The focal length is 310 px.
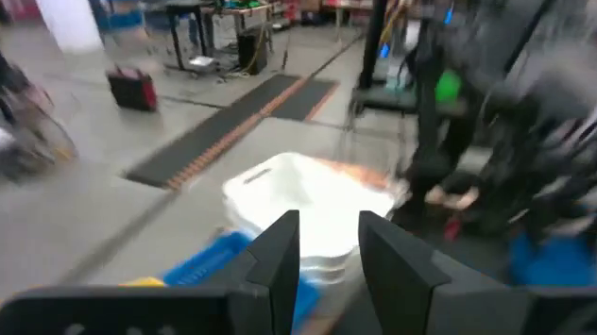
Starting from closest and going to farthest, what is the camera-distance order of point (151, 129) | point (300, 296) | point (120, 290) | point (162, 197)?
point (120, 290) < point (300, 296) < point (162, 197) < point (151, 129)

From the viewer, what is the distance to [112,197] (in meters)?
2.161

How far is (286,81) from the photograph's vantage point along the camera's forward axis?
158.86 inches

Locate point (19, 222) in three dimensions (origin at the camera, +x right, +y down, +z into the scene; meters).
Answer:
(-1.801, 0.353, 1.972)

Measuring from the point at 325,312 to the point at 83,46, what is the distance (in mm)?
6014

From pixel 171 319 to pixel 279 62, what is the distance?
488.9 cm

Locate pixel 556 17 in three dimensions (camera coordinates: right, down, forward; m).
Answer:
(0.620, -0.361, 0.723)

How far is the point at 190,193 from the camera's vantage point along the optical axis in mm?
2176

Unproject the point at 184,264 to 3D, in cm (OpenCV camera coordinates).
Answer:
(-14.6, 12.5, 39.2)

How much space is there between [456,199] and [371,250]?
761 mm

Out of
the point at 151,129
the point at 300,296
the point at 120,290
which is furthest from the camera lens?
the point at 151,129

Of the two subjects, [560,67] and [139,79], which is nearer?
[560,67]

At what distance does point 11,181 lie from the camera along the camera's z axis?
2.330 meters

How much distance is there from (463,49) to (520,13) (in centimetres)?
39.1

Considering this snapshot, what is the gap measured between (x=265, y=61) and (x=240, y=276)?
4706mm

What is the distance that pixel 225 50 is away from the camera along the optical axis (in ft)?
14.731

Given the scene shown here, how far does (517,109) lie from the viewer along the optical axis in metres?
0.410

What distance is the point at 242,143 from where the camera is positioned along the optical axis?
2.735 metres

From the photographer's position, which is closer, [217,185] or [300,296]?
[300,296]

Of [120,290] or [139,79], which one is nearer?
[120,290]

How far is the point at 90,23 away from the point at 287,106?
12.053 ft

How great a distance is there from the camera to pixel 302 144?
2.712 m

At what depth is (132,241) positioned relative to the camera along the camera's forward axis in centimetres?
183.3
